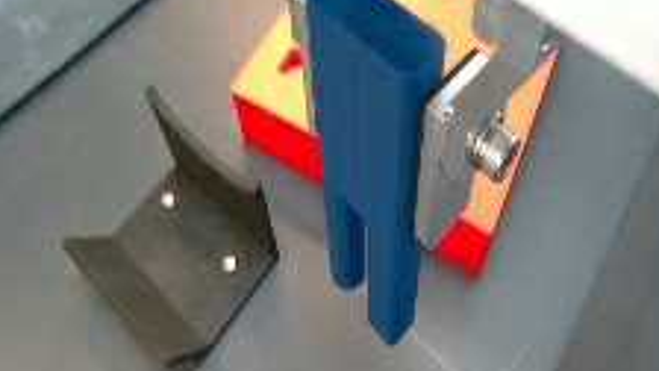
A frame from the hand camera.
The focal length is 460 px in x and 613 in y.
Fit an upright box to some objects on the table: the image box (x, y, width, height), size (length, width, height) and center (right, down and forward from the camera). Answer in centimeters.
1. black metal bracket: [65, 88, 214, 277], [11.9, 10.4, 5.9], [-11.9, 4.4, 35.3] cm

